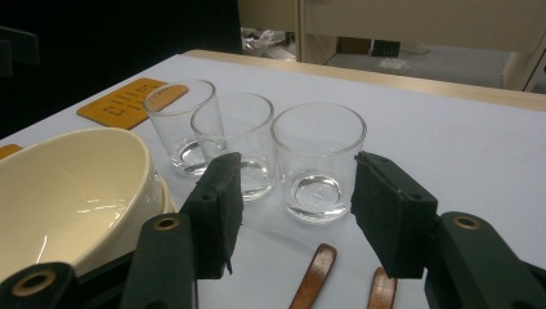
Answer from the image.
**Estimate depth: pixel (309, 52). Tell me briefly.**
1903 mm or so.

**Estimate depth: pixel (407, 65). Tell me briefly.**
2014 mm or so.

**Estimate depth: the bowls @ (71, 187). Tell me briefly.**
196 mm or so.

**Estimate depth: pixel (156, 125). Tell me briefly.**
276 mm or so.

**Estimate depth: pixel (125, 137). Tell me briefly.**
177 mm or so.

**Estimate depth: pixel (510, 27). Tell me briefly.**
1252 mm or so.

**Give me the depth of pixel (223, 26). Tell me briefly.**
I'd say 1455 mm.

